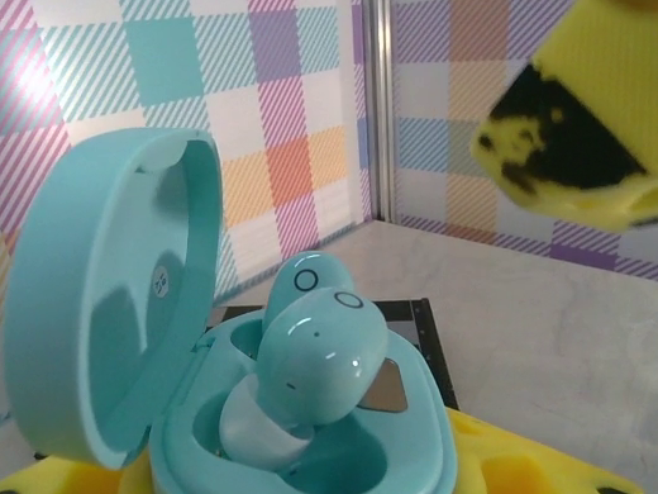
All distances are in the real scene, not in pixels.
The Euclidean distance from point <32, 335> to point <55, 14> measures 0.528 m.
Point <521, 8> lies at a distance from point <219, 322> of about 0.575 m.
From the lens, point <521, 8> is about 0.684 m away.
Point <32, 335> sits 0.042 m from the camera.
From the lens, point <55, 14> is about 0.456 m away.
